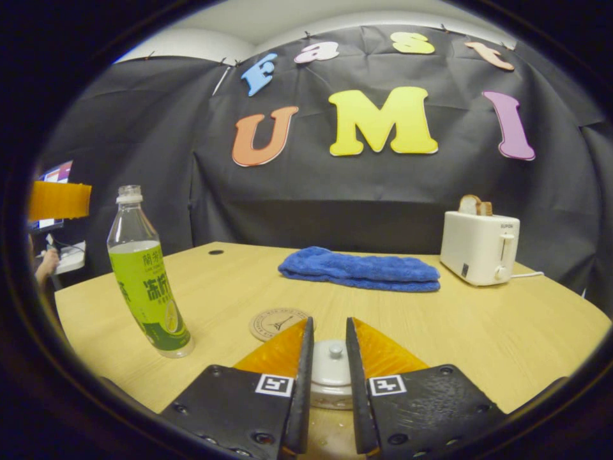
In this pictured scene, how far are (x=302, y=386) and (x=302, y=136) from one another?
77.8cm

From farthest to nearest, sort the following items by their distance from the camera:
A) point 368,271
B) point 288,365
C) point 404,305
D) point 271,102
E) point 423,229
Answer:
point 271,102
point 423,229
point 368,271
point 404,305
point 288,365

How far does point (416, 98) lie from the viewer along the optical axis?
48.1 cm

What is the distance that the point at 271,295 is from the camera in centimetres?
35.2

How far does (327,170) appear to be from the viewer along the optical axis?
0.649 m

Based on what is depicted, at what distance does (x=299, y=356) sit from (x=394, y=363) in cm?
4.9

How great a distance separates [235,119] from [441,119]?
88.3cm

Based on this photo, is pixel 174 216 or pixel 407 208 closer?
pixel 407 208

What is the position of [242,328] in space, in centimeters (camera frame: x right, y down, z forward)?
(-9.2, 15.1, 24.0)

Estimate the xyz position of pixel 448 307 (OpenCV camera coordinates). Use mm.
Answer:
(231, 148, 255)

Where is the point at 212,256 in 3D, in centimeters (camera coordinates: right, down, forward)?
(-30.7, 9.4, 60.7)

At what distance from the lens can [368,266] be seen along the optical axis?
0.394 metres

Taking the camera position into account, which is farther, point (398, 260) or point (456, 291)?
point (398, 260)

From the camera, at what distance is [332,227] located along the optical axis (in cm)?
65.6

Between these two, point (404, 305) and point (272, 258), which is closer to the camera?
point (404, 305)

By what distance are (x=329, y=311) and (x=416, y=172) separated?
512 mm

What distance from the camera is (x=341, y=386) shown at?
6.9 cm

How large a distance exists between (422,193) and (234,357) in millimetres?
622

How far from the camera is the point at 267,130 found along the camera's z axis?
753mm

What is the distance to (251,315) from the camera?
0.279m

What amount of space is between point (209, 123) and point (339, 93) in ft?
2.366

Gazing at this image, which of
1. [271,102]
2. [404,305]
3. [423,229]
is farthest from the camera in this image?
[271,102]

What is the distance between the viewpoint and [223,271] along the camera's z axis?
471 mm
